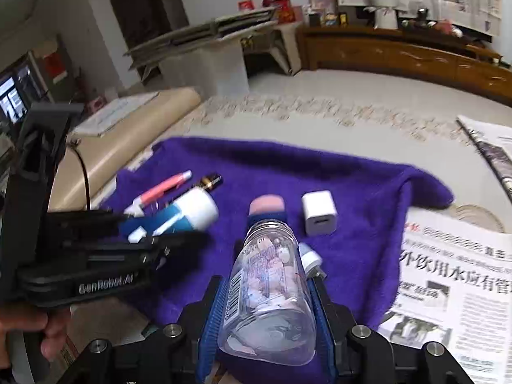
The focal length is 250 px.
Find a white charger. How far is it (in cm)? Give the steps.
Pixel: (319, 210)
Edges: (317, 191), (322, 234)
Size in pixels = √((322 − 317)² + (234 − 191)²) = 43 px
Physical size ≈ 3.8 cm
Depth = focal length × physical size / size in pixels = 250 × 3.8 / 43 = 22.1 cm
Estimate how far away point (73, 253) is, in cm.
12.3
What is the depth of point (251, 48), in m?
1.803
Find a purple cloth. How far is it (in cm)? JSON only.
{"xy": [372, 193], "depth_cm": 22.4}
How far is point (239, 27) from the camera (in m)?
1.117
